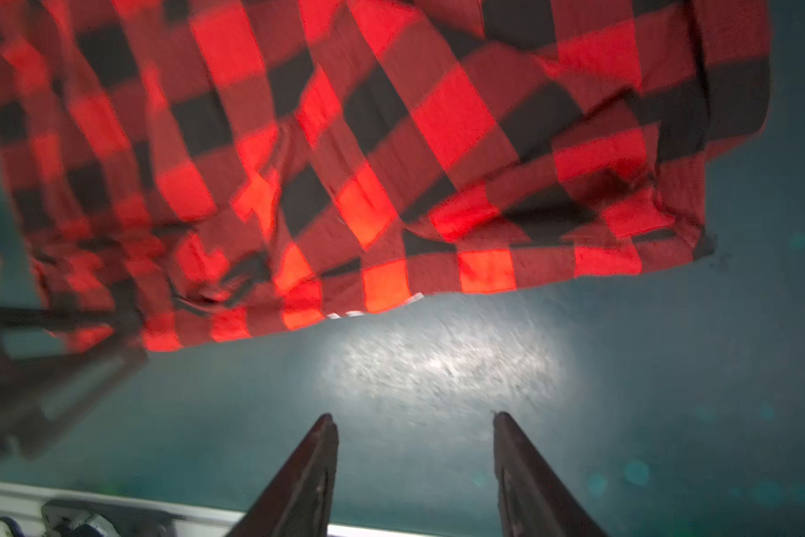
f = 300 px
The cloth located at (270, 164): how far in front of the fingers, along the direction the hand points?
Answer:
Around 18.3 cm.
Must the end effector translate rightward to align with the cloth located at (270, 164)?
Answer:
No.
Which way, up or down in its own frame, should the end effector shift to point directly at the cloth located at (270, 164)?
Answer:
Up.
